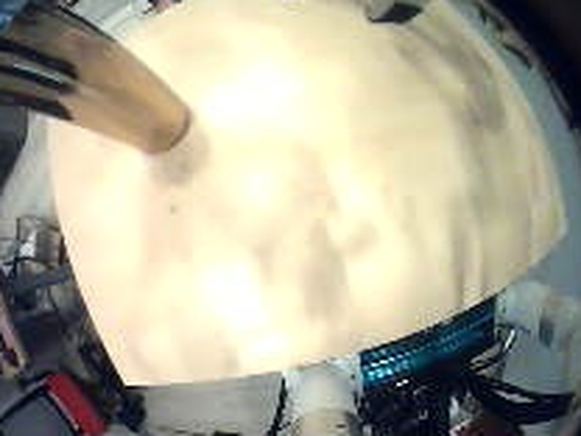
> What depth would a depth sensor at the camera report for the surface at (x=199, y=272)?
Approx. 27.8 centimeters.
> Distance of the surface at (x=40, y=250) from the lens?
Approx. 82.4 centimeters.
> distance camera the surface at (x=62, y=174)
Approx. 28.8 centimeters.
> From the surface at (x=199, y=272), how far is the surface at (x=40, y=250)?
Approx. 176.5 centimeters.
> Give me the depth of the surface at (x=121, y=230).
Approx. 28.1 centimeters.
